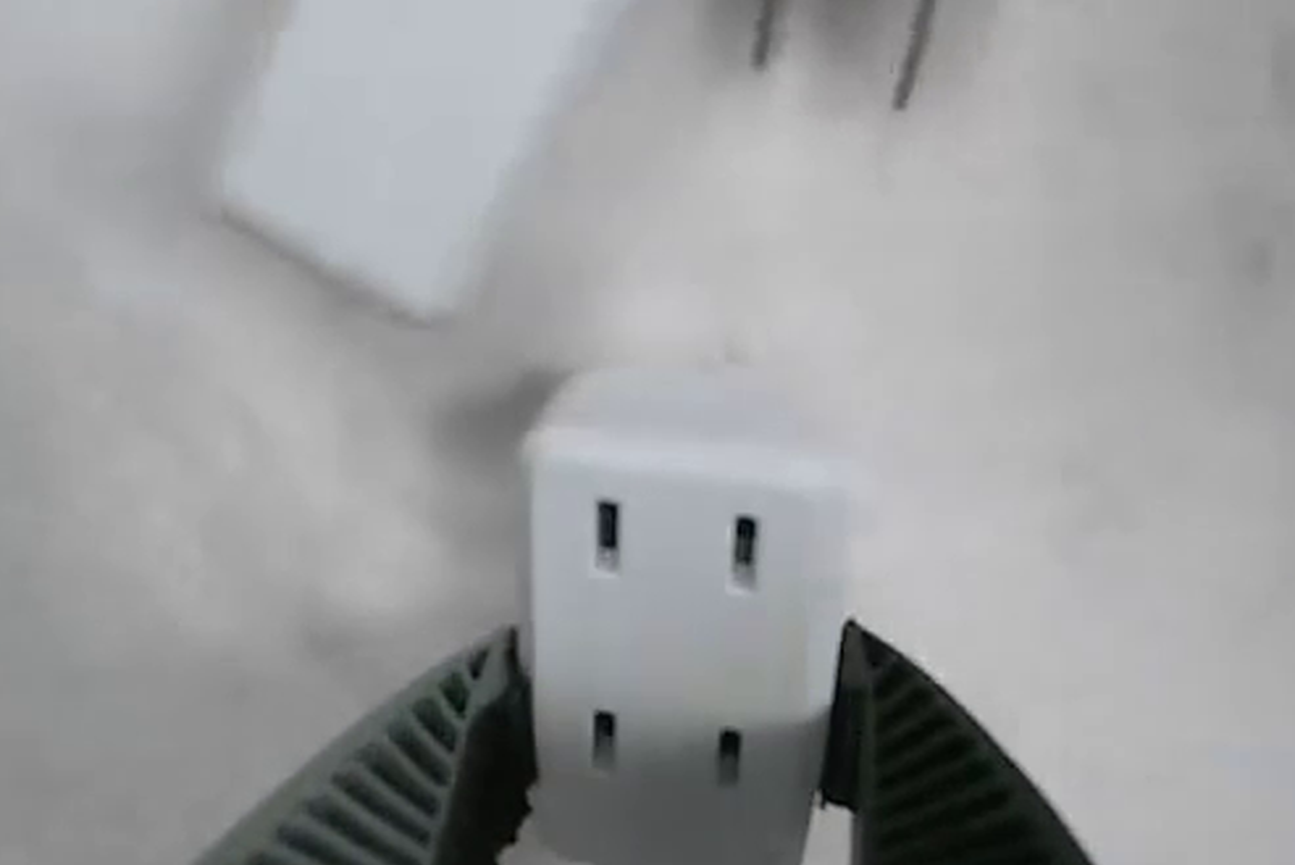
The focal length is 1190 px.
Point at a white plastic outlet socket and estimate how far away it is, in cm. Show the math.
Location: (681, 571)
Opposite edges: (524, 634), (841, 634)
Span in the image = 841 - 524 = 317 px
Physical span ~ 2.8 cm
Distance from the camera = focal length * physical span / span in the image = 1190 * 2.8 / 317 = 10.5 cm
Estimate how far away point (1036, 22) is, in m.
0.09
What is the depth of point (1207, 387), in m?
0.11
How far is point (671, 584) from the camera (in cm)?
10.2
